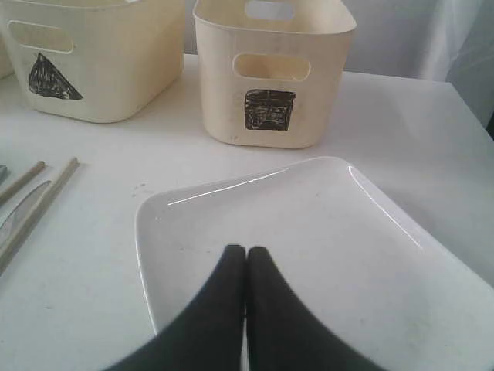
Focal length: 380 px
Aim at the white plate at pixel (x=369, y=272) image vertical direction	down
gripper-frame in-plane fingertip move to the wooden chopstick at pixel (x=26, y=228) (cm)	19.3 left; 9.6 down
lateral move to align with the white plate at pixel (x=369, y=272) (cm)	10.5 right
